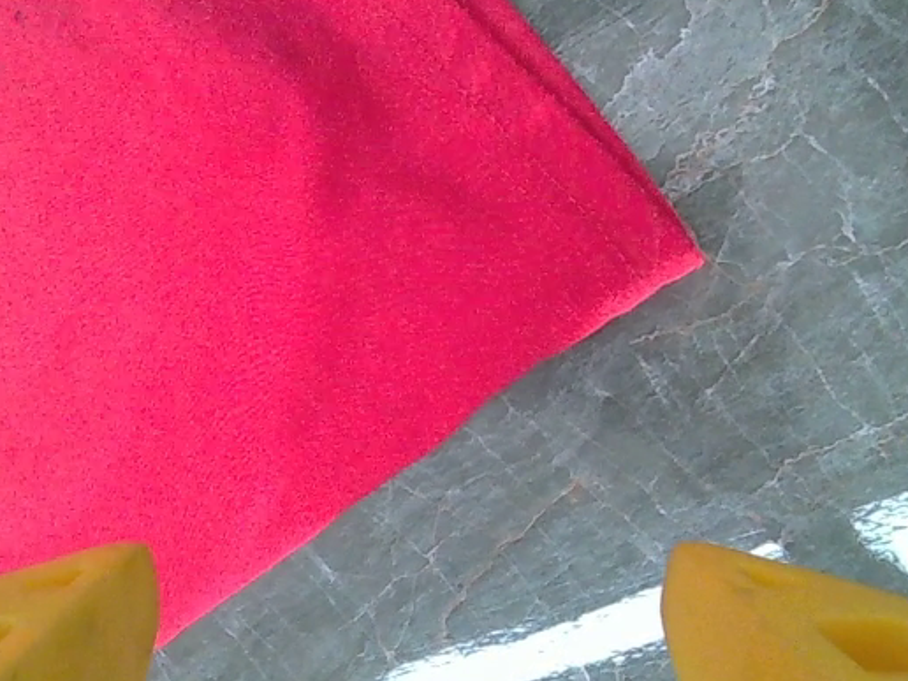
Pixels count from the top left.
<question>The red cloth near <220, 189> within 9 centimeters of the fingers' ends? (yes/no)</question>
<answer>No.</answer>
